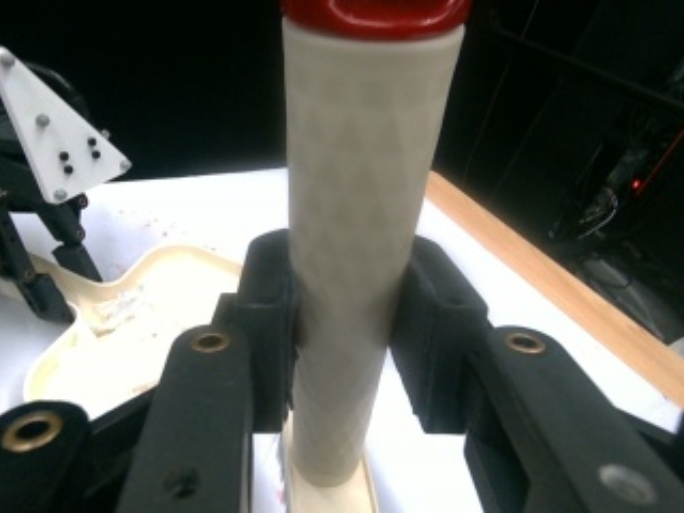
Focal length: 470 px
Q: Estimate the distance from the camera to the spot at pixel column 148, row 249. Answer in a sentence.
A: The depth is 37.8 centimetres.
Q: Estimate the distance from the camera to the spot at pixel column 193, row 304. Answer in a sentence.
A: The depth is 34.1 centimetres.
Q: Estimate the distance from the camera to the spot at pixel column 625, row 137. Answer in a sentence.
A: The depth is 165.4 centimetres.
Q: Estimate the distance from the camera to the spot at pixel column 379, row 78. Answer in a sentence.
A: The depth is 6.2 centimetres.
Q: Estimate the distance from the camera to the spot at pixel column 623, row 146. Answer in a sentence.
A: The depth is 167.1 centimetres.
